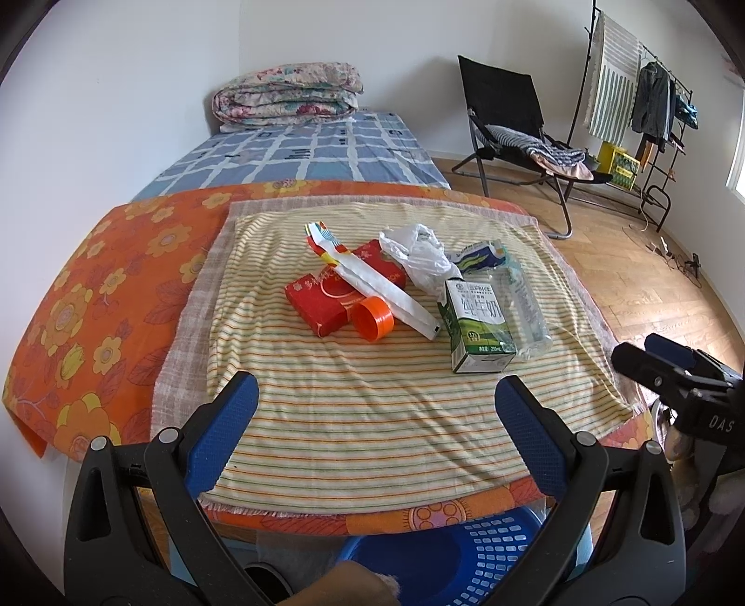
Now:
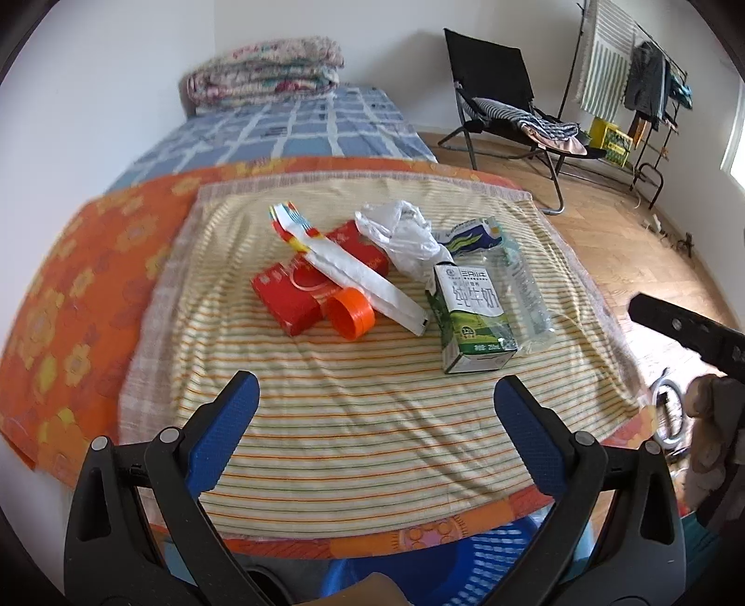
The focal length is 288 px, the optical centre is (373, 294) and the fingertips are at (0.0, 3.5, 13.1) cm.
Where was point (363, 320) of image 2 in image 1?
[384, 324]
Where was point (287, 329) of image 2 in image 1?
[317, 330]
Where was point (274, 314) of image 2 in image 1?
[304, 317]
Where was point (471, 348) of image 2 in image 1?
[476, 349]
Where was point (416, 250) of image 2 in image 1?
[430, 266]
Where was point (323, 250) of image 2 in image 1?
[350, 264]
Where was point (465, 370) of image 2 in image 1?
[471, 371]
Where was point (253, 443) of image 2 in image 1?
[281, 427]
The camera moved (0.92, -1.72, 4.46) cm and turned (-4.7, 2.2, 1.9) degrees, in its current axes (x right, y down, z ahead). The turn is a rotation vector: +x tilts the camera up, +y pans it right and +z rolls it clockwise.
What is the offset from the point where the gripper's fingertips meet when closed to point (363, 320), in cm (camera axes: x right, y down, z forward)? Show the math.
In image 1: (384, 324)
Lens distortion: small
Corrected for the turn = (384, 324) rotated by (4.7, -2.2, -1.9) degrees = (373, 300)
Parallax in y = 300 − 320 = -20 px
Pixels from centre = 300 − 294 = 6 px
Depth = (focal length × move down − pixels from centre × move ahead) ÷ parallax = (288 × (-1.72) − 6 × 4.46) ÷ (-20) = (-495.36 − 26.76) ÷ (-20) = -522.12 ÷ (-20) = 26.1 cm
Right of the camera = (x − centre x) × depth ÷ focal length = (363 − 373) × 26.1 ÷ 288 = -0.9 cm
Down from the camera = (y − centre y) × depth ÷ focal length = (320 − 294) × 26.1 ÷ 288 = 2.4 cm
From the fingertips = (right, down, depth) − fingertips = (-0.9, 2.4, 26.1) − (0.0, 3.5, 13.1) = (-0.9, -1.1, 13.0) cm
Would the fingertips close on that exact spot? no
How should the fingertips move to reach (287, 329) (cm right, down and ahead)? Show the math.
In image 1: (317, 330)
Lens distortion: small
Corrected for the turn = (317, 330) rotated by (4.7, -2.2, -1.9) degrees = (307, 308)
Parallax in y = 308 − 329 = -21 px
Pixels from centre = 308 − 294 = 14 px
Depth = (focal length × move down − pixels from centre × move ahead) ÷ parallax = (288 × (-1.72) − 14 × 4.46) ÷ (-21) = (-495.36 − 62.44) ÷ (-21) = -557.8 ÷ (-21) = 26.6 cm
Right of the camera ≈ -8.2 cm
Down from the camera ≈ 3.3 cm
From the fingertips = (right, down, depth) − fingertips = (-8.2, 3.3, 26.6) − (0.0, 3.5, 13.1) = (-8.2, -0.2, 13.5) cm
Would the fingertips close on that exact spot? no
